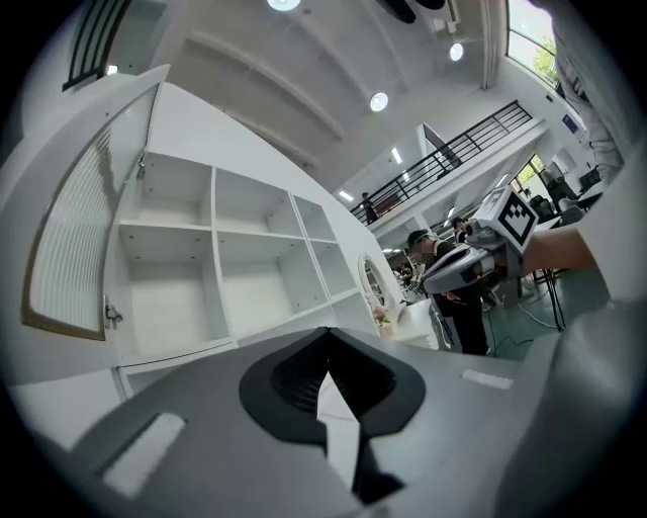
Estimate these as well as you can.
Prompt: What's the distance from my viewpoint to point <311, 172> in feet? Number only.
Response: 15.8

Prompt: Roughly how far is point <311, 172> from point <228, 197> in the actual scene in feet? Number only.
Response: 16.1

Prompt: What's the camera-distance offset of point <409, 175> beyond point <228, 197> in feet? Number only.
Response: 10.5

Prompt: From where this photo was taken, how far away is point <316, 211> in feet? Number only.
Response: 3.3

